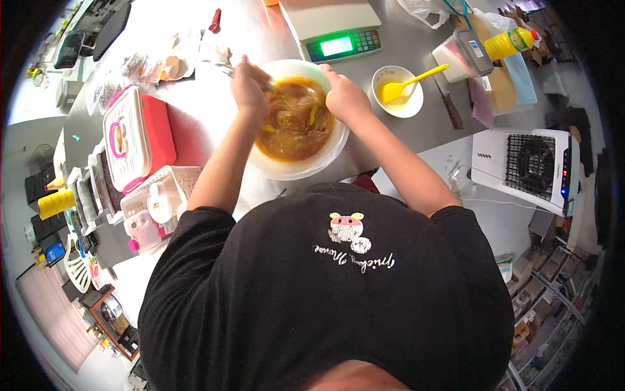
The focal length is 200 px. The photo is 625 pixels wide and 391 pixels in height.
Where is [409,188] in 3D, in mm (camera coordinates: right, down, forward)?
(159, -18, 278)

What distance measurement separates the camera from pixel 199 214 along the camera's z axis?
26.7cm

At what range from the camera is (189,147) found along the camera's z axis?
48.7 cm

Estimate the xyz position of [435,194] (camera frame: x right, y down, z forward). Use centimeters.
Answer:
(19.2, -0.8, 25.2)

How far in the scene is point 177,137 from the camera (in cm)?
47.1

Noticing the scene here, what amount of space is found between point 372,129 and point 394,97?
0.634ft

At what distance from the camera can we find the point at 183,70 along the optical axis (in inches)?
16.33

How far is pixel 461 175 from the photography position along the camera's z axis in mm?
1267

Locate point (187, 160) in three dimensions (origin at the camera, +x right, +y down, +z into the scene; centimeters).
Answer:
(-34.0, -11.2, 49.1)

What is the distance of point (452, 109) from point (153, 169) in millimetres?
834

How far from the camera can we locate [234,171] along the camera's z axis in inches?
11.76

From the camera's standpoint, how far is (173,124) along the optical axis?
0.459 metres

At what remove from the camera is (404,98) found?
1.325 feet

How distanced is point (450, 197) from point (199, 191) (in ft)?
1.298

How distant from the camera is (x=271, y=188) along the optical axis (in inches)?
19.30
